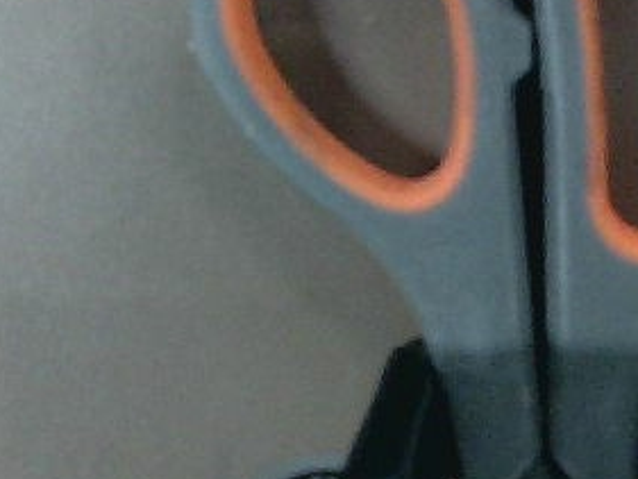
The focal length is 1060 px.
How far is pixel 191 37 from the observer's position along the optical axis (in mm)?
144

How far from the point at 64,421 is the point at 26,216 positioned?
3.0 cm

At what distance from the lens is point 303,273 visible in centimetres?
14.8

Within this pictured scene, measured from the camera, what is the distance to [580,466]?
0.133 m

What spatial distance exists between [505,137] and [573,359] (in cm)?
2.9

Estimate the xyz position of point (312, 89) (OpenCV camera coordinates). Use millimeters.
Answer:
(-1, -20, 142)

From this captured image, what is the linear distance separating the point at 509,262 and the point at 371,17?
3.7cm

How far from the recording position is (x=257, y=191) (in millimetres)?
147

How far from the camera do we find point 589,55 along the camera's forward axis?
0.415ft

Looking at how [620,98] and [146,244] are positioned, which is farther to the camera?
[146,244]

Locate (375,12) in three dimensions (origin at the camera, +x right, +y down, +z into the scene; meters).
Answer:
(0.007, -0.030, 0.137)

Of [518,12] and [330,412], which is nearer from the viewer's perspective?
[518,12]

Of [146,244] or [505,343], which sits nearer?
[505,343]

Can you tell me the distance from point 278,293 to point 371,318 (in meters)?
0.013

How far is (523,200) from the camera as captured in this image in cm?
13.2

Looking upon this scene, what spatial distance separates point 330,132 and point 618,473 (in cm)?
5.7

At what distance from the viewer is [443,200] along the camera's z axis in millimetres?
131

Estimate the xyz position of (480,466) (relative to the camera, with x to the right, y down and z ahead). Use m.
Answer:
(0.020, 0.028, 0.134)

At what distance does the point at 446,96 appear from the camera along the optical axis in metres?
0.138

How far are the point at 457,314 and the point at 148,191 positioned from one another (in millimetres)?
47

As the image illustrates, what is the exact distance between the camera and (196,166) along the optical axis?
0.148m
